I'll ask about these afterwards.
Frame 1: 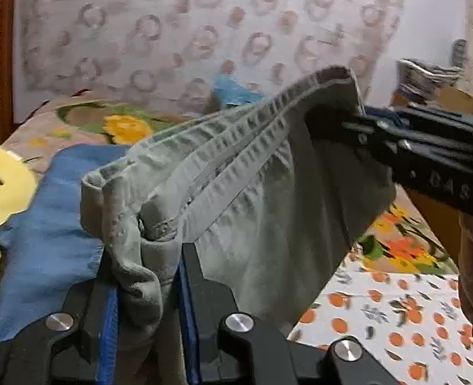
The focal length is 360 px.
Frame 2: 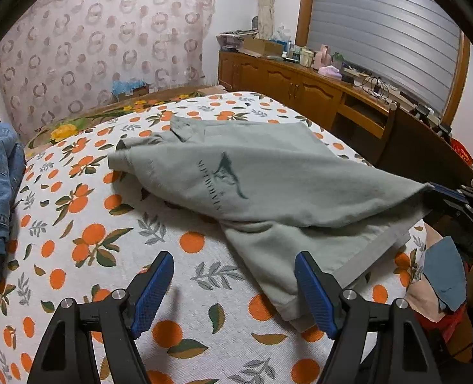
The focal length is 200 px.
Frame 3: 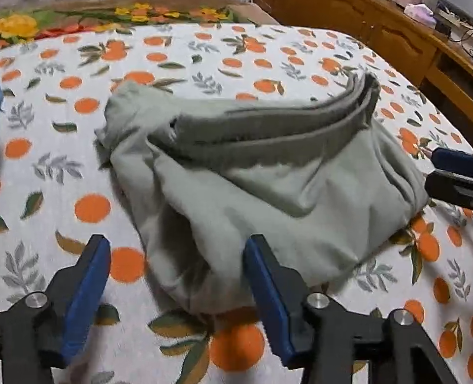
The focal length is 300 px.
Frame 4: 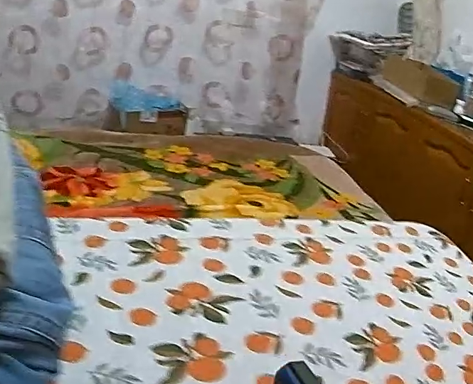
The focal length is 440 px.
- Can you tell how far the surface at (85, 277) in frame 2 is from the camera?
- 0.12 meters
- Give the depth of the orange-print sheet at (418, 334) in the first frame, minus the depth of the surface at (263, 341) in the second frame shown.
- 0.25 meters
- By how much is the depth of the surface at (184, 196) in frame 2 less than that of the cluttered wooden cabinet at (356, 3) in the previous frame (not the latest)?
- 1.14 meters
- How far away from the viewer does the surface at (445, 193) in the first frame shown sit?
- 0.15 meters
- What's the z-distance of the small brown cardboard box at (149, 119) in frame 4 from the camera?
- 1.94 meters
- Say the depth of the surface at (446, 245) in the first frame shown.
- 1.62 meters
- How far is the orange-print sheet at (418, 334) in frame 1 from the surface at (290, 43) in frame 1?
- 1.90 meters
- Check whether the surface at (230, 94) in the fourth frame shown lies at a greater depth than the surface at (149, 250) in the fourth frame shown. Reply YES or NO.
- YES
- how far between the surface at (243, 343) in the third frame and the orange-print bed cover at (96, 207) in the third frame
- 0.11 meters
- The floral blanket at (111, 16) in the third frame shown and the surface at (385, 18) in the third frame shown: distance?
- 1.26 meters
